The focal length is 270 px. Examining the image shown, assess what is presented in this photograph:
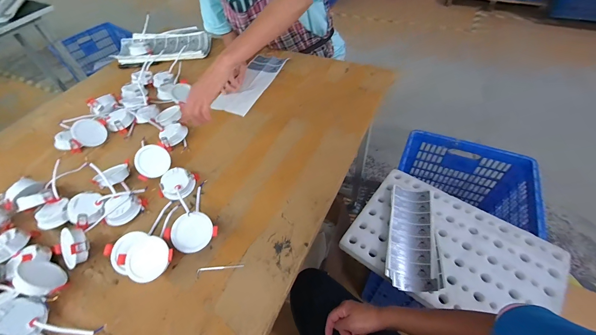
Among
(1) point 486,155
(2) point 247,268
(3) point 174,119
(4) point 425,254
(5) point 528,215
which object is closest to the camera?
(2) point 247,268

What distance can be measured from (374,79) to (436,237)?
511mm

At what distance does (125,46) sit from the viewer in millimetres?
984

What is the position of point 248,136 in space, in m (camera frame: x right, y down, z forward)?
(-0.124, -0.078, 0.673)

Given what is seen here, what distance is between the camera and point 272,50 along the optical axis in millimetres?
932

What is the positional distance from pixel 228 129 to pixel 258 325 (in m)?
0.456

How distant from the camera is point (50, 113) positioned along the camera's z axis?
0.769 metres

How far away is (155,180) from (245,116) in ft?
0.888

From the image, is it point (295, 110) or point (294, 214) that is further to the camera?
point (295, 110)

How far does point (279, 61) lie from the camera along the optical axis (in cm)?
87.8

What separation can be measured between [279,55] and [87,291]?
796 mm

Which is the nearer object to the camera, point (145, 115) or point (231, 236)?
point (231, 236)

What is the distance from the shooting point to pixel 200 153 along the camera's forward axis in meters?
0.655

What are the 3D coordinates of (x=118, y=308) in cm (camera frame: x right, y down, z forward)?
(-29.8, 23.5, 44.8)

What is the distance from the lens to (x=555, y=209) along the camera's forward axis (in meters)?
1.319

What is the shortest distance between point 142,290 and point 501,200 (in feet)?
4.468

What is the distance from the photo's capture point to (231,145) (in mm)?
659

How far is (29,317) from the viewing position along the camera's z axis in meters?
0.414

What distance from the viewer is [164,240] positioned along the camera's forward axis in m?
0.473

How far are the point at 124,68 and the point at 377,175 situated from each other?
4.090 feet

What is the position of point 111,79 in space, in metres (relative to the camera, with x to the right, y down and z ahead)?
(-0.625, -0.296, 0.901)

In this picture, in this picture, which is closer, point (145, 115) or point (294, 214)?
point (294, 214)

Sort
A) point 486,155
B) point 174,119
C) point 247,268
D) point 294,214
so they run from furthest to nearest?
point 486,155 → point 174,119 → point 294,214 → point 247,268
